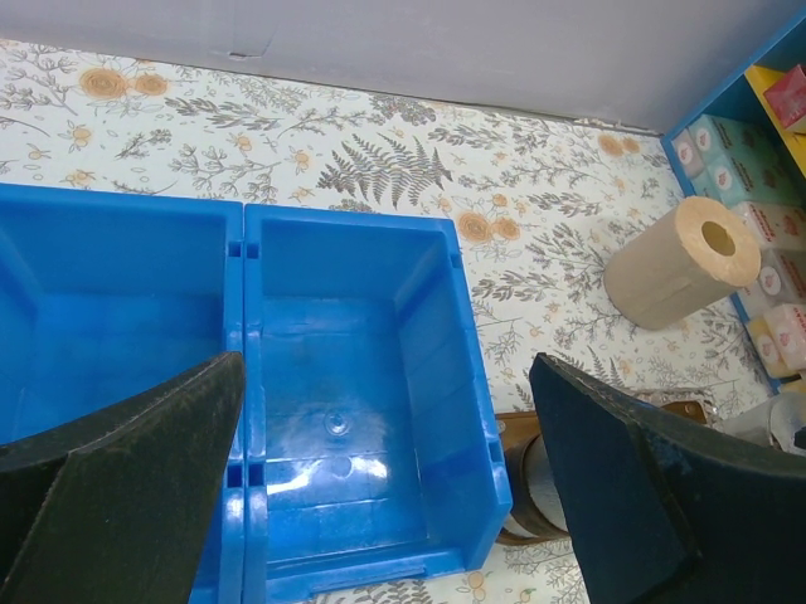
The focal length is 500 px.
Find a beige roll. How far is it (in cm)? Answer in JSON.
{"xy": [698, 254], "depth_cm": 45.9}
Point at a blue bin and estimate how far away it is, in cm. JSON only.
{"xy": [375, 475], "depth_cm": 38.3}
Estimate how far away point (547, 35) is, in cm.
57.6
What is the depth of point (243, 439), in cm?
25.9
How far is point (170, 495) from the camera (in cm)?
10.1
